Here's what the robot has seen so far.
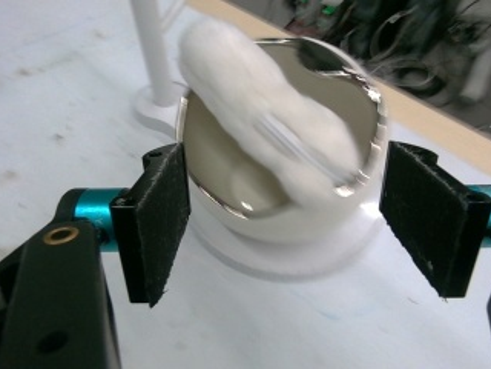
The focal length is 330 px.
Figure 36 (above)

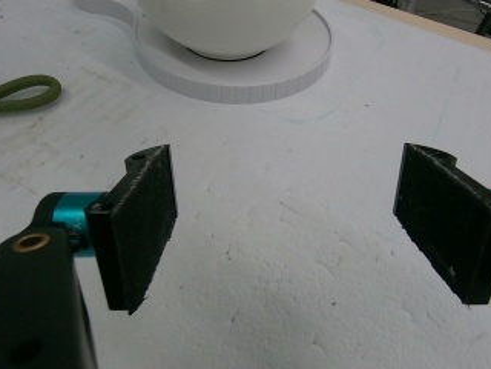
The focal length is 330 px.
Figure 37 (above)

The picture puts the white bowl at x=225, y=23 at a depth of 21 centimeters.
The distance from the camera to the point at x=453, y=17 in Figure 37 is 165 centimeters.
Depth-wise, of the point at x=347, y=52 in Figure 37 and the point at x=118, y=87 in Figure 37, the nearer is the point at x=118, y=87 in Figure 37.
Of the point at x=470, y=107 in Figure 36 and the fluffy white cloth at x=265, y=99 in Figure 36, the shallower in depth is the fluffy white cloth at x=265, y=99 in Figure 36.
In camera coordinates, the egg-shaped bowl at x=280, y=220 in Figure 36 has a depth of 18 centimeters.
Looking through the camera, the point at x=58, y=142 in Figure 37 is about 21 centimeters away.
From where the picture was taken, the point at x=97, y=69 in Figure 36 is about 38 centimeters away.
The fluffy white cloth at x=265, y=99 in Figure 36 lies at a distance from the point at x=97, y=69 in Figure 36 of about 29 centimeters.
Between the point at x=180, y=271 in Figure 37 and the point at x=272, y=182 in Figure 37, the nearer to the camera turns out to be the point at x=180, y=271 in Figure 37.
